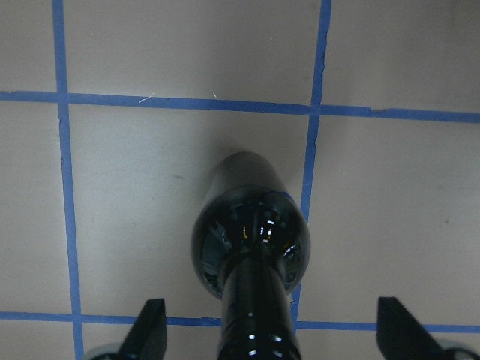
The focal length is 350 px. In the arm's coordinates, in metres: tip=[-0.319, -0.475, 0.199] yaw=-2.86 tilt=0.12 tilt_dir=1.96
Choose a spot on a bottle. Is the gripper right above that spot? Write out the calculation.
Bottle: at (250, 238)
Where the gripper would land: (251, 193)
Offset right in the image ≈ -0.009 m
Offset up in the image ≈ 0.024 m, ignoring height (the point only appears below the landing spot because of the viewpoint)
Image right, in the arm's axes = (cos(yaw), sin(yaw)) = (cos(-2.86), sin(-2.86)) = (-0.961, -0.278)
Image up, in the arm's axes = (-sin(yaw), cos(yaw)) = (0.278, -0.961)
Move = offset right * image right + offset up * image up = -0.009 * (-0.961, -0.278) + 0.024 * (0.278, -0.961) = (0.015, -0.021) m
Target = tip + move = (-0.319, -0.475) + (0.015, -0.021) = (-0.304, -0.496) m
Distance to move = sqrt(0.015^2 + (-0.021)^2) = 0.026 m
Lined up (within 0.02 m)? 0.026 >= 0.02, so no
